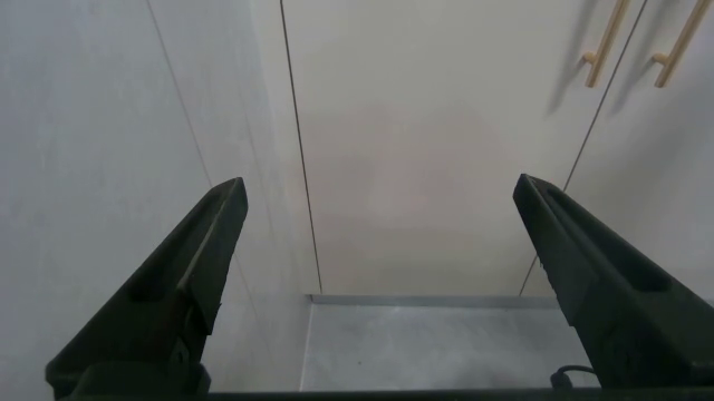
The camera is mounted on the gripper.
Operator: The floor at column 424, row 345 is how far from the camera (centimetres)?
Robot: 75.9
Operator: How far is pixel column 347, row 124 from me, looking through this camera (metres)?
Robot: 0.567
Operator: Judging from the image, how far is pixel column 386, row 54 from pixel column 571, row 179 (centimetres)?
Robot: 39.7
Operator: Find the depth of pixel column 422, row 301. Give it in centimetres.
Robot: 82.5
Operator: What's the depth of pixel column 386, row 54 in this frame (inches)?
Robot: 19.7
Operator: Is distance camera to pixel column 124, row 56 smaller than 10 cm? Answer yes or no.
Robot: no
